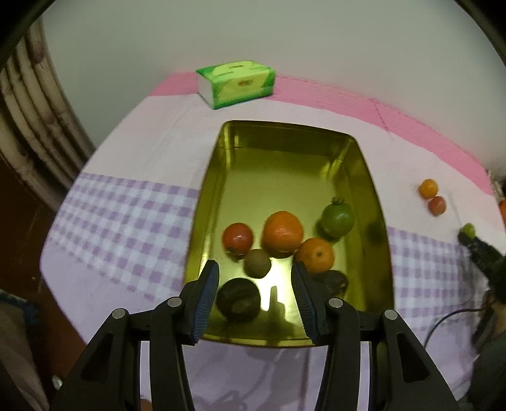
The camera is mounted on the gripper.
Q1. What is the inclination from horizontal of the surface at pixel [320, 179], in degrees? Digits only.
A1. 1

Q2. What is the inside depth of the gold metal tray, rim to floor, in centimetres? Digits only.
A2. 4

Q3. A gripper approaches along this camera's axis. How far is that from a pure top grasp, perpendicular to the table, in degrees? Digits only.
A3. 31

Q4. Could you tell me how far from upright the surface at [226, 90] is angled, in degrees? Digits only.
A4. 0

